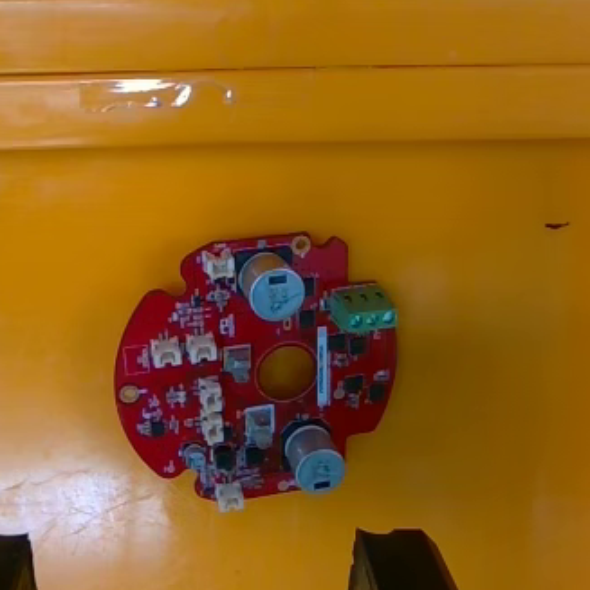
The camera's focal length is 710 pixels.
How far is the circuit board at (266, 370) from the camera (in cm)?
22.9
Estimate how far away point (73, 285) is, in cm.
22.5
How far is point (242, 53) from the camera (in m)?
0.143
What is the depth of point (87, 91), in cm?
14.4
